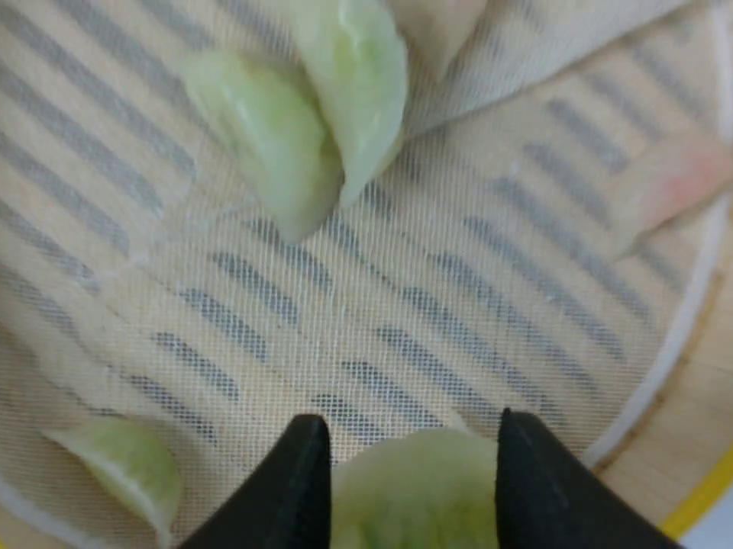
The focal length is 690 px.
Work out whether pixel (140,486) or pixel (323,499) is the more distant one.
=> Pixel (140,486).
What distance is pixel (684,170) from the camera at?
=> 19 cm.
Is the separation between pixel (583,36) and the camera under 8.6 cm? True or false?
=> False.
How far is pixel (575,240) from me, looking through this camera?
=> 19 cm.
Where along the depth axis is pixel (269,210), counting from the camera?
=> 18 cm.
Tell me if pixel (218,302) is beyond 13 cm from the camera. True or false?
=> True.
